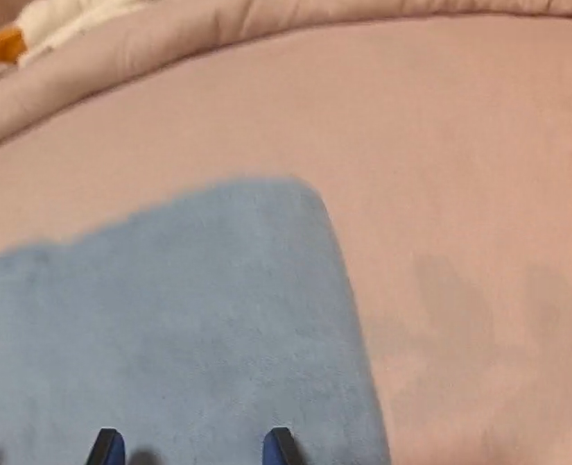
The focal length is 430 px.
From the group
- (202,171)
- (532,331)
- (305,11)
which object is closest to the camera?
(532,331)

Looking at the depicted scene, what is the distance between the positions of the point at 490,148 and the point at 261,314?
17.4cm

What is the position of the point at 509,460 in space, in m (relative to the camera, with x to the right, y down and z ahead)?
(0.075, 0.064, 0.107)

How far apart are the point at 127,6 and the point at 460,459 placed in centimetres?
66.7

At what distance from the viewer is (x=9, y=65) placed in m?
0.642

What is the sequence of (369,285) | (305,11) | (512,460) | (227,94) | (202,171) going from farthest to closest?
(305,11), (227,94), (202,171), (369,285), (512,460)

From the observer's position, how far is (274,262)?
17.3cm

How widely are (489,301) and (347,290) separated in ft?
0.193

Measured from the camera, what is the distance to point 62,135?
0.415m

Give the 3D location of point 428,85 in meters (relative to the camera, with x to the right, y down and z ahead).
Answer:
(0.113, -0.116, 0.305)

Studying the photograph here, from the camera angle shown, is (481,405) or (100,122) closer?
(481,405)

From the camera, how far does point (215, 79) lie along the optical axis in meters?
0.405

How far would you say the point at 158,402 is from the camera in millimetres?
137

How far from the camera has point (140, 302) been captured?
0.569 ft

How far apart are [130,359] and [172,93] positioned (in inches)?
12.75

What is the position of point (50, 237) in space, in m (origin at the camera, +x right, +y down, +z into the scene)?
(-0.159, -0.002, 0.261)

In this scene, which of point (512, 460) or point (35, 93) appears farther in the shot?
point (35, 93)

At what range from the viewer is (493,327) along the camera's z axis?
14.5cm

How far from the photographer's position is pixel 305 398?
0.131 metres

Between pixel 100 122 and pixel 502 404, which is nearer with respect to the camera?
pixel 502 404

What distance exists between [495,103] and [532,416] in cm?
22.7

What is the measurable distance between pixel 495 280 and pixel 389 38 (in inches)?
12.71

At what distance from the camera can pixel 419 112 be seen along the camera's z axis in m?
0.276
